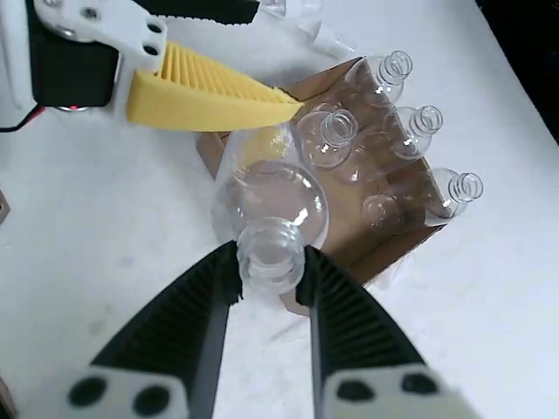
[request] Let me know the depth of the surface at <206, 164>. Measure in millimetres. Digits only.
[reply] 329
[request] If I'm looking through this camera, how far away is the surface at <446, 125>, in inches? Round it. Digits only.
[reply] 17
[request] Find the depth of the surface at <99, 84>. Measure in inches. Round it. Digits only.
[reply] 5
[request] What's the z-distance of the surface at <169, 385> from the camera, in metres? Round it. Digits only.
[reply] 0.07
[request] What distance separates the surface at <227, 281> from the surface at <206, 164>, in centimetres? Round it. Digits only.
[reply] 22
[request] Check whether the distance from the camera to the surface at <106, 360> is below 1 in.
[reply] no
